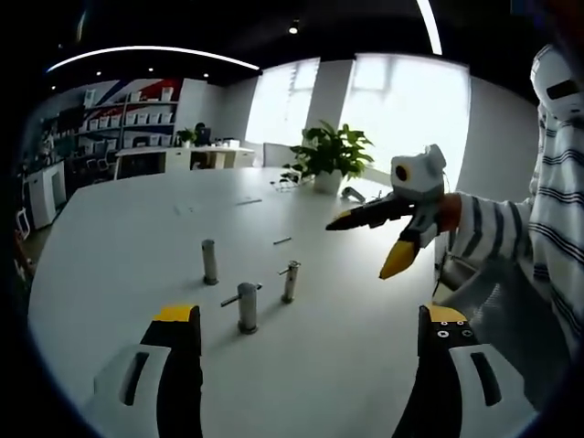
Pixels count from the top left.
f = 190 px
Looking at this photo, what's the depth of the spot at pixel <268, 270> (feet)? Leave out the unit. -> 1.0
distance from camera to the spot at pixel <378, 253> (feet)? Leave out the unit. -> 1.4
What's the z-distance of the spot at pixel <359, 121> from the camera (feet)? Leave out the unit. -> 7.8
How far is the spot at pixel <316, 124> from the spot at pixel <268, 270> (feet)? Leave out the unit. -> 9.7
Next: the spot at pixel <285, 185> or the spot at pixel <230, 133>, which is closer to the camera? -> spot at pixel <285, 185>
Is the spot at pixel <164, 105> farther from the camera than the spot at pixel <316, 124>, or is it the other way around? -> spot at pixel <164, 105>
